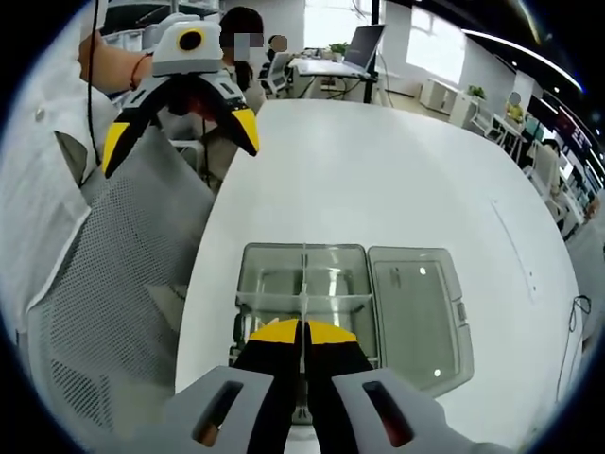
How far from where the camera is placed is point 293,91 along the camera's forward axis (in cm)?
229.1

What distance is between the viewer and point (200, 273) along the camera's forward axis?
21.7 centimetres

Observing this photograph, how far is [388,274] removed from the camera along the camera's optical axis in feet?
0.622

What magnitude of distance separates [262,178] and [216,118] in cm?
16.5

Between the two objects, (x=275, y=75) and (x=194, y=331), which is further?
(x=275, y=75)

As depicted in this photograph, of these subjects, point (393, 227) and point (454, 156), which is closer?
point (393, 227)

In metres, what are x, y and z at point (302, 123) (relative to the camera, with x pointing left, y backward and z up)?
(0.003, -0.461, 0.278)

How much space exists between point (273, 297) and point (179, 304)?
0.467 feet

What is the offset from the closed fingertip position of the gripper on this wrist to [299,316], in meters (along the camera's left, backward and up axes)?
(0.008, -0.065, -0.024)

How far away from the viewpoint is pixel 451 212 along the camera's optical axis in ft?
0.932

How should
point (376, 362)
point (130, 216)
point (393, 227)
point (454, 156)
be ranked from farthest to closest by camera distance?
point (454, 156) → point (393, 227) → point (130, 216) → point (376, 362)

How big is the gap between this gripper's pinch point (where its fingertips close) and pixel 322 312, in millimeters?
72

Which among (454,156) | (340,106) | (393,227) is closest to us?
(393,227)

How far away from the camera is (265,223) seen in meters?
0.265

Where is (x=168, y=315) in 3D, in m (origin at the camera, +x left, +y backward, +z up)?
(0.160, -0.184, -0.099)

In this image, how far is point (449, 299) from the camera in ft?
0.565

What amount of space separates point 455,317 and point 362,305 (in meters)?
0.116

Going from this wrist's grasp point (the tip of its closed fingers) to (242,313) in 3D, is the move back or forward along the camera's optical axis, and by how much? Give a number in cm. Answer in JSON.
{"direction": "forward", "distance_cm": 2.8}

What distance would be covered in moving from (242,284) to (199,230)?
0.490 ft

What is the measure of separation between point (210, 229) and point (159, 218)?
0.248 ft

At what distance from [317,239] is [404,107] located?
4.103 metres

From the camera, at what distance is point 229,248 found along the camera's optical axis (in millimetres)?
241

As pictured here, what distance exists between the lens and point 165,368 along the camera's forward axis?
14.5 cm

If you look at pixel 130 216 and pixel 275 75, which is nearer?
pixel 130 216

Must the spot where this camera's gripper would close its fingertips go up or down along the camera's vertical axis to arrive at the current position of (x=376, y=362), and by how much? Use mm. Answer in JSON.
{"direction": "down", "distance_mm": 42}

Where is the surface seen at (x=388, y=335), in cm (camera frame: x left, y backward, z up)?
(-7.8, -15.3, -9.4)

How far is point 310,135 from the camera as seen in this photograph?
417 millimetres
